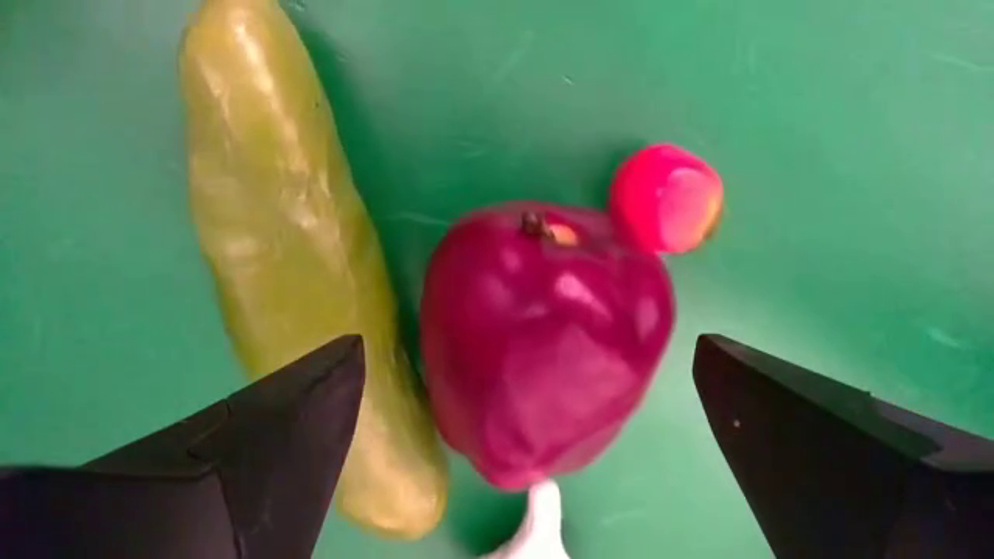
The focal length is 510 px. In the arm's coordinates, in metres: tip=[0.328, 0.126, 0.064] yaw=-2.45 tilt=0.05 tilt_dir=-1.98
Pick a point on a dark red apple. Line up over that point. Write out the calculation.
Dark red apple: pixel (542, 342)
Spot straight below the gripper: (540, 348)
Error right in the picture ≈ 0.001 m
Error up in the picture ≈ 0.001 m
Picture right, in the arm's axes = (cos(yaw), sin(yaw)) = (cos(-2.45), sin(-2.45)) = (-0.770, -0.638)
Picture up, in the arm's axes = (-sin(yaw), cos(yaw)) = (0.638, -0.770)
Move = error right · picture right + error up · picture up = 0.001 · (-0.770, -0.638) + 0.001 · (0.638, -0.770) = (0.000, -0.001) m
Goal = tip + move = (0.328, 0.126) + (0.000, -0.001) = (0.328, 0.125) m
Length of the move = √(0.000² + (-0.001)²) = 0.001 m
Lined up to begin with (within 0.02 m)? 0.001 < 0.02, so yes
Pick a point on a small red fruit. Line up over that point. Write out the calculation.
Small red fruit: pixel (665, 197)
Spot straight below the gripper: (540, 348)
Error right in the picture ≈ 0.040 m
Error up in the picture ≈ 0.027 m
Picture right, in the arm's axes = (cos(yaw), sin(yaw)) = (cos(-2.45), sin(-2.45)) = (-0.770, -0.638)
Picture up, in the arm's axes = (-sin(yaw), cos(yaw)) = (0.638, -0.770)
Move = error right · picture right + error up · picture up = 0.040 · (-0.770, -0.638) + 0.027 · (0.638, -0.770) = (-0.014, -0.046) m
Goal = tip + move = (0.328, 0.126) + (-0.014, -0.046) = (0.314, 0.080) m
Length of the move = √((-0.014)² + (-0.046)²) = 0.048 m
Lined up to begin with (within 0.02 m)? 0.048 ≥ 0.02, so no
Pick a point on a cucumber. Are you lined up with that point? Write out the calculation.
Cucumber: pixel (303, 247)
Spot straight below the gripper: (540, 348)
Error right in the picture ≈ -0.058 m
Error up in the picture ≈ 0.018 m
Picture right, in the arm's axes = (cos(yaw), sin(yaw)) = (cos(-2.45), sin(-2.45)) = (-0.770, -0.638)
Picture up, in the arm's axes = (-sin(yaw), cos(yaw)) = (0.638, -0.770)
Move = error right · picture right + error up · picture up = -0.058 · (-0.770, -0.638) + 0.018 · (0.638, -0.770) = (0.056, 0.023) m
Goal = tip + move = (0.328, 0.126) + (0.056, 0.023) = (0.384, 0.149) m
Length of the move = √(0.056² + 0.023²) = 0.061 m
Lined up (within 0.02 m)? 0.061 ≥ 0.02, so no
